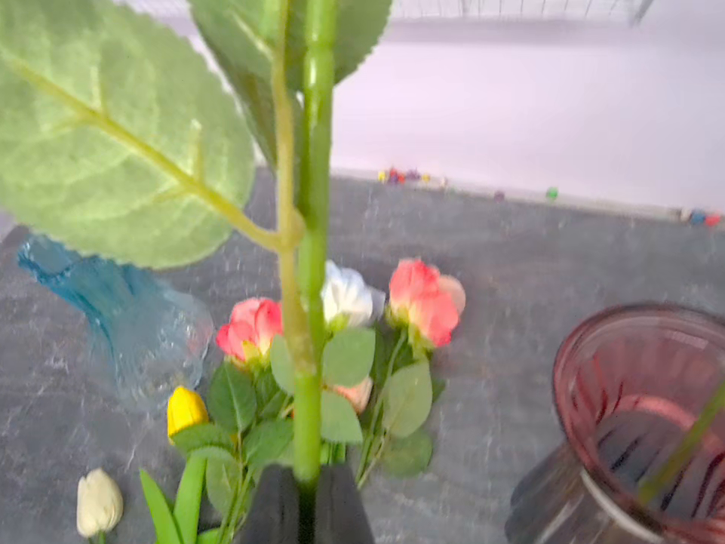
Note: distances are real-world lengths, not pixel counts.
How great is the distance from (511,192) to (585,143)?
0.308 ft

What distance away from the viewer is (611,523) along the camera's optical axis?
0.860 ft

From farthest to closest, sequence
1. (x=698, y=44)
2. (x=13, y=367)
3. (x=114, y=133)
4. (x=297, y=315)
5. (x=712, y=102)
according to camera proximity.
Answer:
(x=13, y=367) > (x=712, y=102) > (x=698, y=44) > (x=297, y=315) > (x=114, y=133)

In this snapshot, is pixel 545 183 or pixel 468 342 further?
pixel 545 183

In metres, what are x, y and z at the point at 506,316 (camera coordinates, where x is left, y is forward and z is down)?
(-0.134, 0.518, 0.036)

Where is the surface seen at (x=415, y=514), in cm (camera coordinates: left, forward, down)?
(-3.6, 42.0, 17.0)

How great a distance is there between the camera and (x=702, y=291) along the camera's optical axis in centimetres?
51.9

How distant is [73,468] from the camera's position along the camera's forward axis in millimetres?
455

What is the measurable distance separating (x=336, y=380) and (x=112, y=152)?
39.3 centimetres

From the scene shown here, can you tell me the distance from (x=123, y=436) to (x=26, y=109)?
0.48 meters

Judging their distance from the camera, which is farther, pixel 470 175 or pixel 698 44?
pixel 470 175

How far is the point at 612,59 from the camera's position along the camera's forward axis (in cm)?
47.1

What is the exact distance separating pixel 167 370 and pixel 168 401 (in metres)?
0.03

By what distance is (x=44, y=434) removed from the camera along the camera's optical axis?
1.554ft

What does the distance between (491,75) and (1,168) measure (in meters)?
0.51

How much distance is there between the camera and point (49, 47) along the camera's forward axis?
57 mm

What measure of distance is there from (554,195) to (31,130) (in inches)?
23.34

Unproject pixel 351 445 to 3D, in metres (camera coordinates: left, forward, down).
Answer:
(0.013, 0.454, 0.135)

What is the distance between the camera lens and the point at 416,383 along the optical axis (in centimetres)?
45.7

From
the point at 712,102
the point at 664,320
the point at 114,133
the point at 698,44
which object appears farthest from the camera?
the point at 712,102

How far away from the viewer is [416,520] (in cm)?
41.8

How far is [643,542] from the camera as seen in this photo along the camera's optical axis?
25.6cm

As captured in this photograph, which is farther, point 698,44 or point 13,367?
point 13,367
